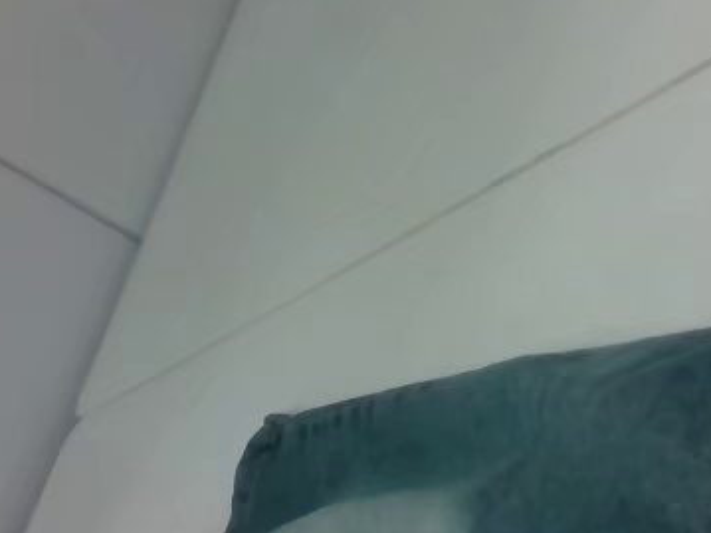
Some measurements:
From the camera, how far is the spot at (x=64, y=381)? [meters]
1.003 meters
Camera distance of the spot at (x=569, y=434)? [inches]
14.8 inches
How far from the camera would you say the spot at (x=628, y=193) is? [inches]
19.0 inches
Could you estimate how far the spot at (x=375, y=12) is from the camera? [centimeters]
86.8 centimeters
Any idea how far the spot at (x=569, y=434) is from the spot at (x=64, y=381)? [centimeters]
70.2 centimeters
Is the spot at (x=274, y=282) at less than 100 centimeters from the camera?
yes
